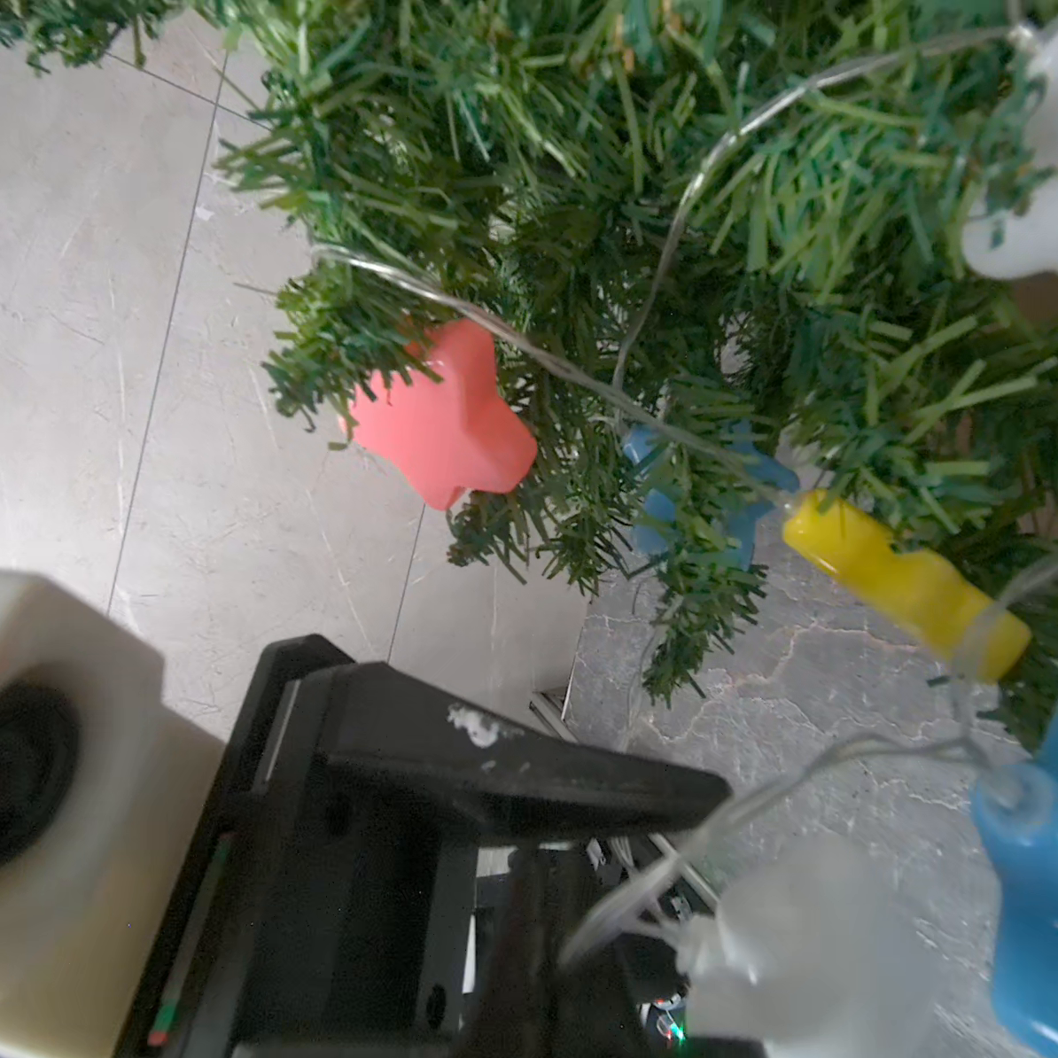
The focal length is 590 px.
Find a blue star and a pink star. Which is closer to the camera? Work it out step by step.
Blue star: at (656, 521), depth: about 17.3 cm
Pink star: at (443, 429), depth: about 14.6 cm
Compare the depths: 14.6 < 17.3
Closer: pink star
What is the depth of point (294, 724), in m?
0.118
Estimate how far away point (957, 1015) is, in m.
0.255
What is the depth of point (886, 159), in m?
0.106
